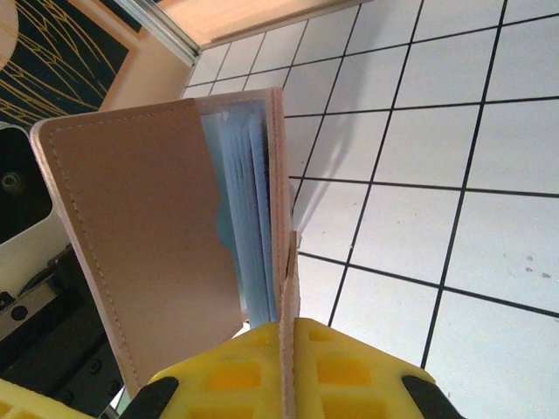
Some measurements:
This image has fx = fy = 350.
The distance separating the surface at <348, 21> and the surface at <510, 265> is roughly 16.7 inches.
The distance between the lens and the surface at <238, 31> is 28.7 inches.
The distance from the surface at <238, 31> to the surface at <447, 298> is 26.2 inches.
